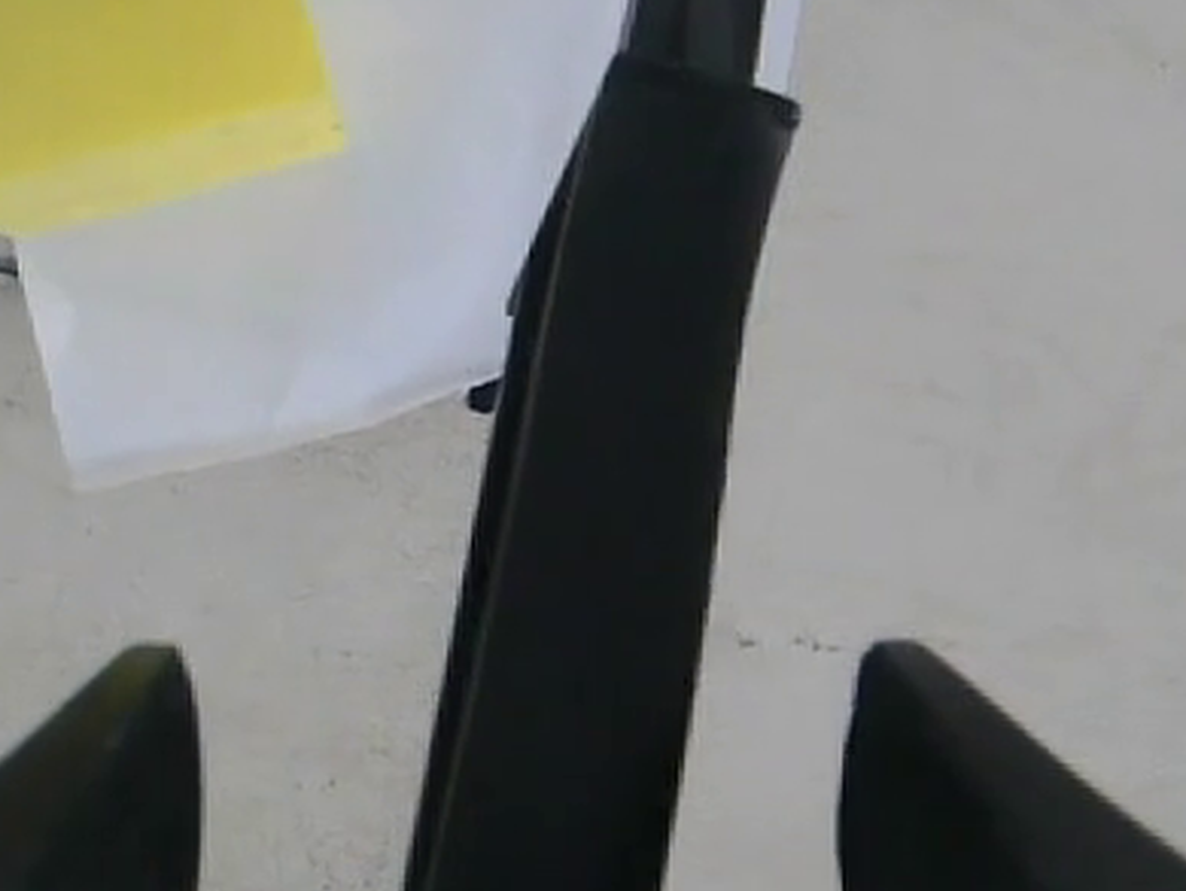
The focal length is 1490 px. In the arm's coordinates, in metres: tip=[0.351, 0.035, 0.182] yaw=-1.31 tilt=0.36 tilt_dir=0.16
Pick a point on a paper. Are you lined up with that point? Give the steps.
Paper: at (284, 308)
Where the gripper would land: (526, 746)
Error right in the image ~ -0.037 m
Error up in the image ~ 0.038 m
Image right, in the arm's axes = (cos(yaw), sin(yaw)) = (cos(-1.31), sin(-1.31)) = (0.258, -0.966)
Image up, in the arm's axes = (-sin(yaw), cos(yaw)) = (0.966, 0.258)
Move = error right * image right + error up * image up = -0.037 * (0.258, -0.966) + 0.038 * (0.966, 0.258) = (0.027, 0.046) m
Goal = tip + move = (0.351, 0.035) + (0.027, 0.046) = (0.378, 0.081) m
Distance to move = sqrt(0.027**2 + 0.046**2) = 0.053 m
Lined up (within 0.02 m)? 0.053 >= 0.02, so no
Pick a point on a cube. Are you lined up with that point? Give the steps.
Cube: at (89, 41)
Where the gripper would land: (526, 746)
Error right in the image ~ -0.059 m
Error up in the image ~ 0.074 m
Image right, in the arm's axes = (cos(yaw), sin(yaw)) = (cos(-1.31), sin(-1.31)) = (0.258, -0.966)
Image up, in the arm's axes = (-sin(yaw), cos(yaw)) = (0.966, 0.258)
Move = error right * image right + error up * image up = -0.059 * (0.258, -0.966) + 0.074 * (0.966, 0.258) = (0.056, 0.076) m
Goal = tip + move = (0.351, 0.035) + (0.056, 0.076) = (0.407, 0.111) m
Distance to move = sqrt(0.056**2 + 0.076**2) = 0.094 m
Lined up (within 0.02 m)? 0.094 >= 0.02, so no
